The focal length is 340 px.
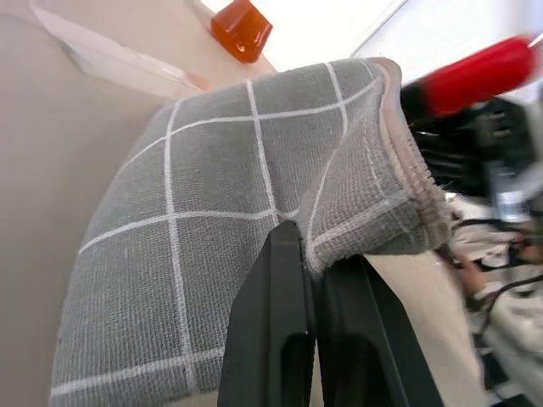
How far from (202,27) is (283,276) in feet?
2.118

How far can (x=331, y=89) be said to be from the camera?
0.141 metres

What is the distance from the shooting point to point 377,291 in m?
0.065

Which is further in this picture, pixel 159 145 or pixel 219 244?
pixel 159 145

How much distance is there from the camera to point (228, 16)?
0.590 m

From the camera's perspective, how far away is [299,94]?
144 millimetres

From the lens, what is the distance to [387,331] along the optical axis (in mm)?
61

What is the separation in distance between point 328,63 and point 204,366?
0.427 ft

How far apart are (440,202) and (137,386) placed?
0.080 metres

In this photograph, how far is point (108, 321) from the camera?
86mm

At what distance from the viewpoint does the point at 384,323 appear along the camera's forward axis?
0.203ft

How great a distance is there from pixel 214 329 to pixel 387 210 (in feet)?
0.166

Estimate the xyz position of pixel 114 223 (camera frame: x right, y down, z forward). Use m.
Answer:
(-0.053, 0.006, 0.111)

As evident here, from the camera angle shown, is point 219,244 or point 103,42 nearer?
point 219,244

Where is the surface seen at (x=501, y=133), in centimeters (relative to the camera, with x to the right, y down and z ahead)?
(11.7, -3.8, 16.9)

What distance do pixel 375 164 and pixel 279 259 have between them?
0.094ft

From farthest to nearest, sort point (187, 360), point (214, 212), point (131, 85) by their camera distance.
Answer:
point (131, 85)
point (214, 212)
point (187, 360)

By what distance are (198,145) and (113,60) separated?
20.3 cm

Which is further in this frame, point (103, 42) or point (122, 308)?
point (103, 42)

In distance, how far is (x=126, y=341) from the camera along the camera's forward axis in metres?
0.082

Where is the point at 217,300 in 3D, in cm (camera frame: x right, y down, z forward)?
(-1.4, 2.4, 8.7)

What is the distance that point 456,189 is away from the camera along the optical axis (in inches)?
7.33

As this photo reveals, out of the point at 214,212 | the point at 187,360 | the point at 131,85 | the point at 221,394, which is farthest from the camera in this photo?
the point at 131,85
